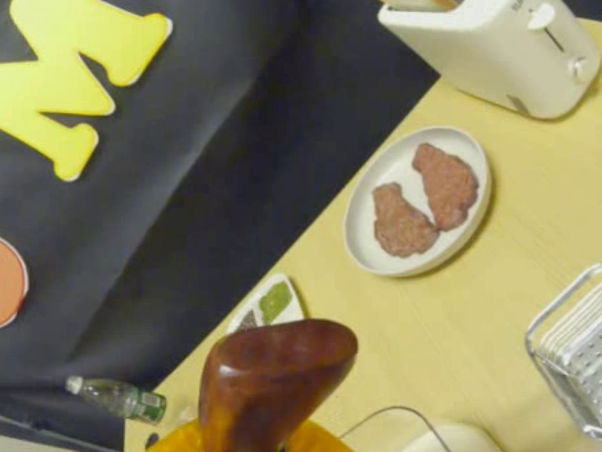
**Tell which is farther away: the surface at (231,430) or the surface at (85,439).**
the surface at (85,439)

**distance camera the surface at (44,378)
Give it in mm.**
780 mm

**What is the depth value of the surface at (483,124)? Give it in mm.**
475 mm

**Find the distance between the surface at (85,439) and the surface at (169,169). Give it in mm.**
849 mm

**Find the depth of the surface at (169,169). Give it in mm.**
717 mm

